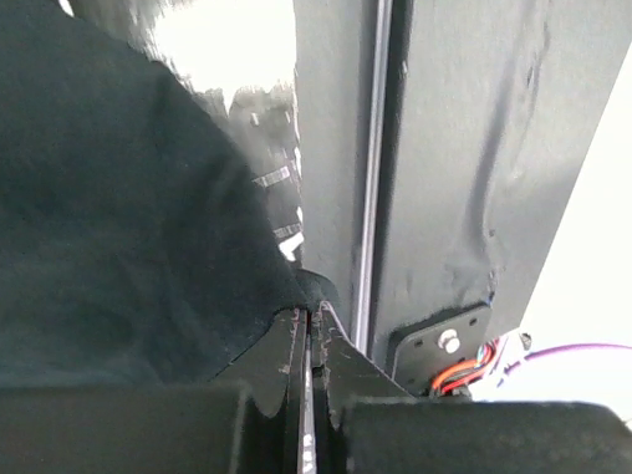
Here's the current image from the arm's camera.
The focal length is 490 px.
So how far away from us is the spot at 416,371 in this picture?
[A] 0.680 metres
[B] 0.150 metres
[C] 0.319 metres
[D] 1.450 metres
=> C
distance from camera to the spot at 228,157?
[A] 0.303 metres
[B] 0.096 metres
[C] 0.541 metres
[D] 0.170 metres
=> D
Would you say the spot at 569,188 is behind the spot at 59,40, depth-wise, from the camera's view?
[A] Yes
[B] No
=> A
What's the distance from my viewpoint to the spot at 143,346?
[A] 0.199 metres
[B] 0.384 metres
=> A
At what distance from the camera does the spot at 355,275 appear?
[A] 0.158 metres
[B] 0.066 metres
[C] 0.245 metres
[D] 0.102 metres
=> C
